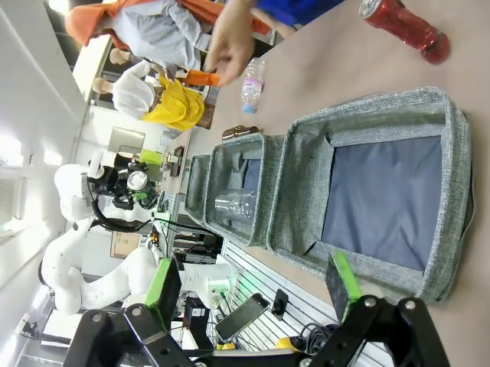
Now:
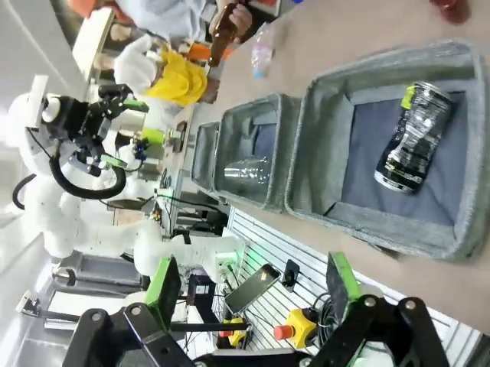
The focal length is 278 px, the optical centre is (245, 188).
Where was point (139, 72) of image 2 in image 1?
[137, 97]
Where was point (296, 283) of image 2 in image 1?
[285, 312]
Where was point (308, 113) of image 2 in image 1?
[289, 156]
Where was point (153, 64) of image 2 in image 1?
[151, 89]
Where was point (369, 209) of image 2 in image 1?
[346, 250]
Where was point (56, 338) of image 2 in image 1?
[52, 355]
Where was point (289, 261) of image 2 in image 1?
[279, 290]
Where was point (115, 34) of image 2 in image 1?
[114, 57]
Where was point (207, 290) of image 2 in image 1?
[203, 312]
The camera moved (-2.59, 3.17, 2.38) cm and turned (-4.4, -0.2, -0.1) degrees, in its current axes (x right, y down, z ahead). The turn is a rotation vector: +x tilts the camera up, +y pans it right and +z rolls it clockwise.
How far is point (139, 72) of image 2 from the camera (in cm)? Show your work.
Same point in image 1: (137, 97)
Lens distortion: too large to triangulate
Estimated depth ≈ 218.0 cm
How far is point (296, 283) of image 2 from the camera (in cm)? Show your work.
Same point in image 1: (285, 312)
Lens distortion: too large to triangulate
Estimated depth ≈ 70.7 cm
